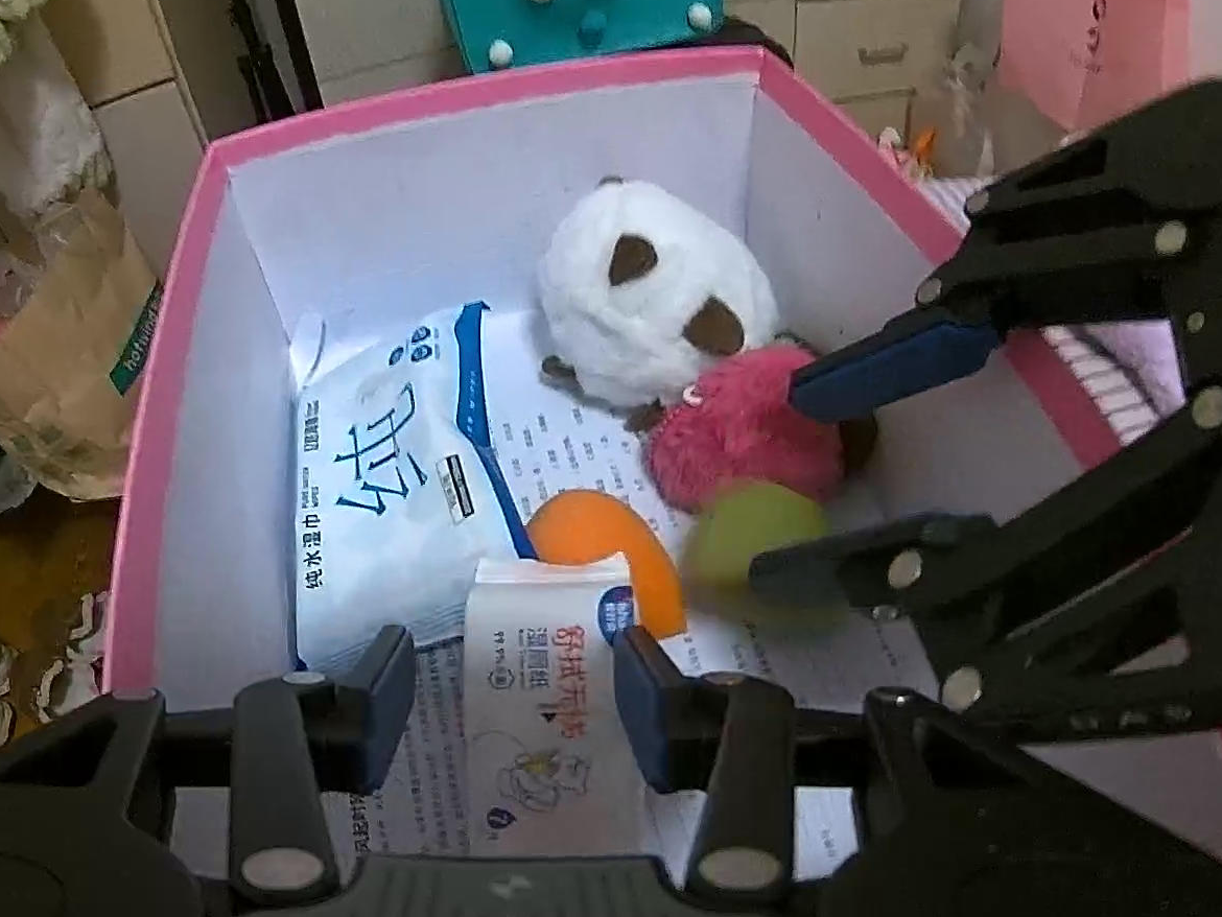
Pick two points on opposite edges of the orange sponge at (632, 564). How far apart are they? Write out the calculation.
Real size ≈ 4.8 cm
Opposite edges: (543, 505), (683, 599)
Apparent size = √((683 - 543)² + (599 - 505)²) = 169 px
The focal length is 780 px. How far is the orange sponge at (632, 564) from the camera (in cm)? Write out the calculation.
Distance from the camera = focal length × real size / apparent size = 780 × 4.8 / 169 = 22.2 cm
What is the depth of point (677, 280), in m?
0.23
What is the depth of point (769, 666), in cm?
21.2
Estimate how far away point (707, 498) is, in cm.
23.2
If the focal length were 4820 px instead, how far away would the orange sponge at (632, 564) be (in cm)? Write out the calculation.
Distance from the camera = focal length × real size / apparent size = 4820 × 4.8 / 169 = 136.9 cm
